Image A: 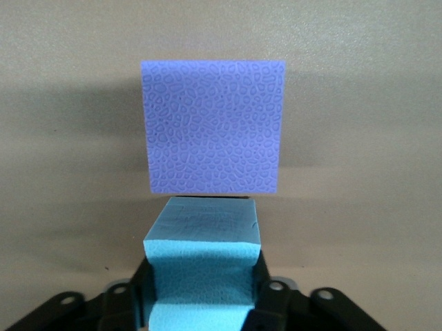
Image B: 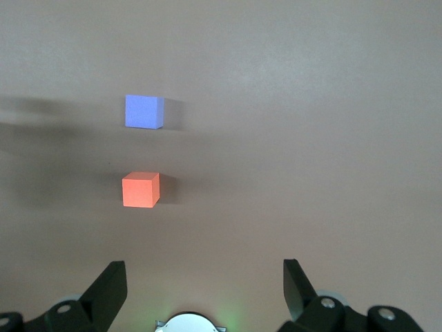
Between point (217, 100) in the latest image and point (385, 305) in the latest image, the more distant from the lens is point (385, 305) in the latest image.
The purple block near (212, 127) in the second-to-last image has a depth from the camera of 0.11 metres.
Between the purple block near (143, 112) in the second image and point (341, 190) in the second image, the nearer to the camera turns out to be the purple block near (143, 112) in the second image.
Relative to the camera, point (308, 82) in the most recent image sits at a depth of 0.54 metres.
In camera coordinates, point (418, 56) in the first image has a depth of 0.16 metres.
